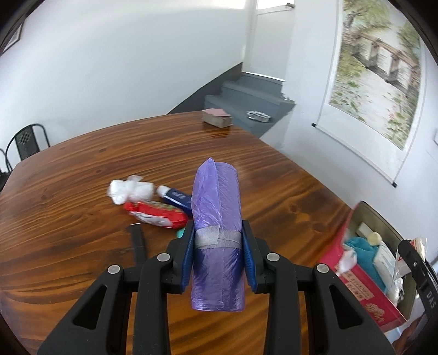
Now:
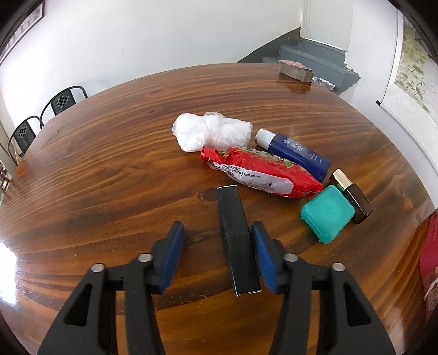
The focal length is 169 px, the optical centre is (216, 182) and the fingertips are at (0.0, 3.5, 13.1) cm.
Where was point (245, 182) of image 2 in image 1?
[146, 221]
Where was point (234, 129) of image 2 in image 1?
[141, 189]
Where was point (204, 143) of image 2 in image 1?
[126, 199]
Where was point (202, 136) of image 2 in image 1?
[124, 195]
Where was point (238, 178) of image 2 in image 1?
[142, 219]
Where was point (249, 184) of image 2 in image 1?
[148, 222]
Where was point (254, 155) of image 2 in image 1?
[150, 205]
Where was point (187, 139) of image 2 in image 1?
[117, 197]
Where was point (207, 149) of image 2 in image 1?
[126, 203]
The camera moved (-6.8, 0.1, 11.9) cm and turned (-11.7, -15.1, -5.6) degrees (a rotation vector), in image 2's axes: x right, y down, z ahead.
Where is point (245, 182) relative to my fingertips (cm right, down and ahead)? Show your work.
Match in image 1: (146, 221)
Lens distortion: too large to triangulate
Depth ≈ 14.2 cm
Right of the camera = (x − centre x) × depth / focal length = (245 − 216) × 14.2 / 169 = 2.4 cm
Down from the camera = (y − centre y) × depth / focal length = (182 − 182) × 14.2 / 169 = 0.0 cm
Offset = (right, down, depth) − fingertips = (2.4, 0.0, 14.2) − (0.0, 3.5, 13.1) = (2.4, -3.5, 1.1) cm
If I closed now, would that point be between the fingertips? no
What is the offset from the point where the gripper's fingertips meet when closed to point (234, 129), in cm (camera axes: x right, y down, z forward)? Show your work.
Match in image 1: (141, 189)
Lens distortion: too large to triangulate
Depth ≈ 16.2 cm
Right of the camera ≈ 1.8 cm
Down from the camera ≈ -5.3 cm
Offset = (right, down, depth) − fingertips = (1.8, -5.3, 16.2) − (0.0, 3.5, 13.1) = (1.8, -8.8, 3.1) cm
If I closed now, would that point be between the fingertips? no
